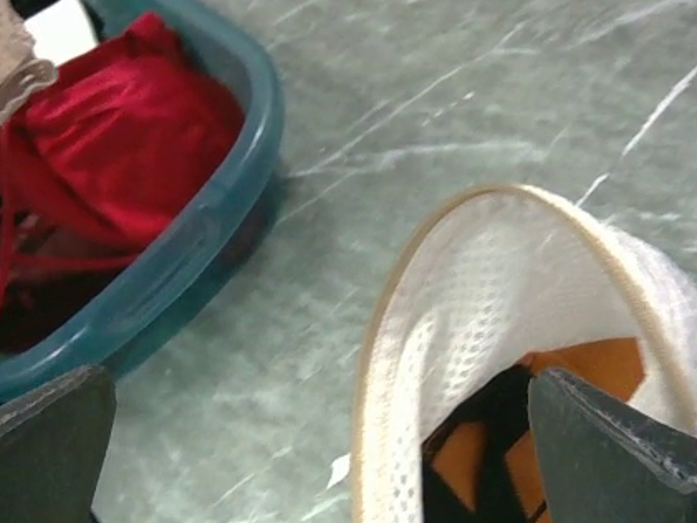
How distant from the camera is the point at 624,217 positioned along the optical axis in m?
0.360

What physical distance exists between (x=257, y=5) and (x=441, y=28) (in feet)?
0.517

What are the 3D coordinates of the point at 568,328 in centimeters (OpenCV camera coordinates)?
(8.5, 2.6, 27.6)

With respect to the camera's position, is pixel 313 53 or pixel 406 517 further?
pixel 313 53

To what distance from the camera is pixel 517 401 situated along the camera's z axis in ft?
0.901

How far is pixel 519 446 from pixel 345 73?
295 mm

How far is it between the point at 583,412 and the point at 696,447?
2.1 cm

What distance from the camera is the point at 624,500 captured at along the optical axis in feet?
0.320

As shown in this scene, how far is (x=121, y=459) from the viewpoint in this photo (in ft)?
1.301

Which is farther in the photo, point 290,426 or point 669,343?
point 290,426

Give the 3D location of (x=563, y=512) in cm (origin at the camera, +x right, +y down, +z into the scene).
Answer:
(3.8, 4.5, 12.5)

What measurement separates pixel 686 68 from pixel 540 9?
0.329 ft

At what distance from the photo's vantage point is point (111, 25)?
508mm

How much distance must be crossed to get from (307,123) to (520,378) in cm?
25.5

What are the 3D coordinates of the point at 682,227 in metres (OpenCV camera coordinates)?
(0.162, -0.016, 0.347)

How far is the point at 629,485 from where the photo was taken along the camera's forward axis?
96 mm

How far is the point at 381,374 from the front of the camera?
24.9cm

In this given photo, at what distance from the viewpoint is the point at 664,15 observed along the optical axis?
41.2 centimetres

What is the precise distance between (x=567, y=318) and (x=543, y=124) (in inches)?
6.67

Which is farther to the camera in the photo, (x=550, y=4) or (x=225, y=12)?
(x=225, y=12)

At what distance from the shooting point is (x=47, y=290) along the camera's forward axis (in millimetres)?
389

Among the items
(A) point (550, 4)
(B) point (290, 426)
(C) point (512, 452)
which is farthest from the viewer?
(A) point (550, 4)

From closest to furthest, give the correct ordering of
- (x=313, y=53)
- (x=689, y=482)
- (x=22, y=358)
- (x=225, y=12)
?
(x=689, y=482)
(x=22, y=358)
(x=313, y=53)
(x=225, y=12)
